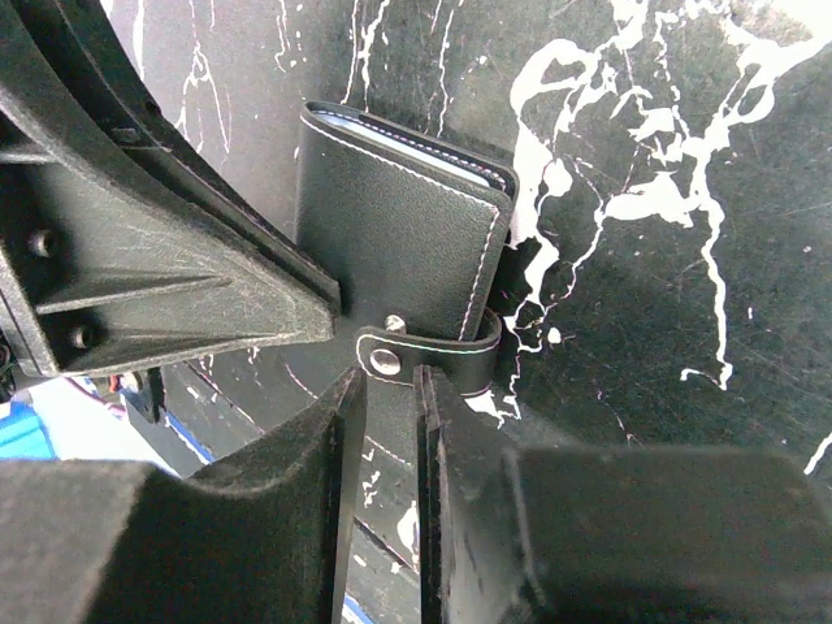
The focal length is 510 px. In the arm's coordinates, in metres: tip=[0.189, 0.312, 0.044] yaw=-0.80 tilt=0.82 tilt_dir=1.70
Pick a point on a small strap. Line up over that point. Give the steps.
Small strap: at (391, 356)
Spot straight below the gripper: (395, 370)
Offset right in the picture ≈ 0.000 m
Offset up in the picture ≈ 0.004 m
Picture right, in the arm's axes = (cos(yaw), sin(yaw)) = (cos(-0.80), sin(-0.80)) = (0.697, -0.717)
Picture up, in the arm's axes = (-sin(yaw), cos(yaw)) = (0.717, 0.697)
Move = offset right × picture right + offset up × picture up = 0.000 × (0.697, -0.717) + 0.004 × (0.717, 0.697) = (0.003, 0.003) m
New position = tip + move = (0.189, 0.312) + (0.003, 0.003) = (0.192, 0.315) m
Distance to move = √(0.003² + 0.003²) = 0.004 m
Lined up before the move (within 0.02 m)? 0.004 < 0.02, so yes
